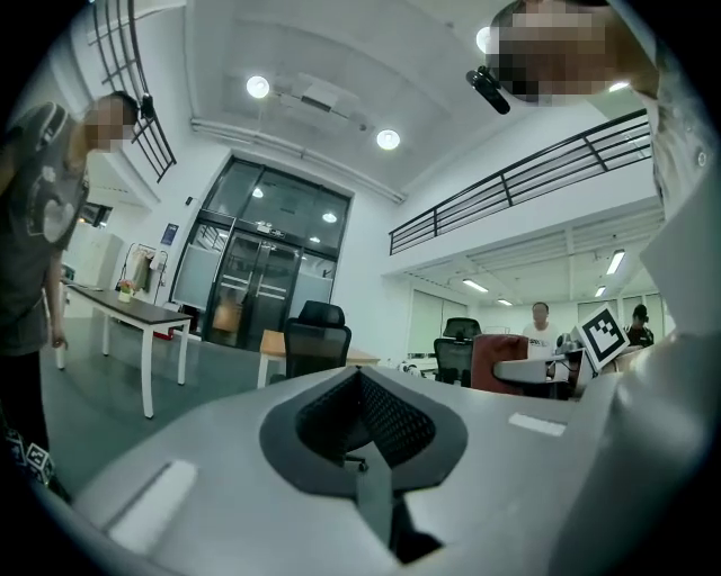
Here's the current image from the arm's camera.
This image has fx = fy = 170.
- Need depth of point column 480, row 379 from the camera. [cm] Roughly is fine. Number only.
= 20
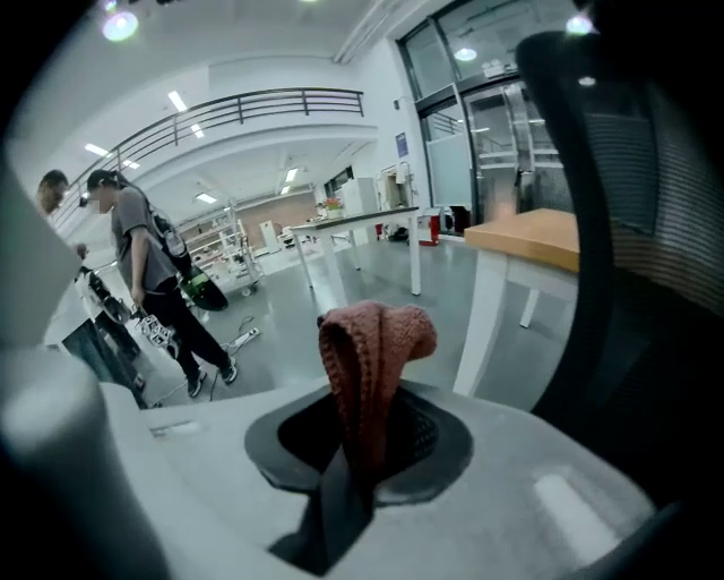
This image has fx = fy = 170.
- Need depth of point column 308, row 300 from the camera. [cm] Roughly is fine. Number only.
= 183
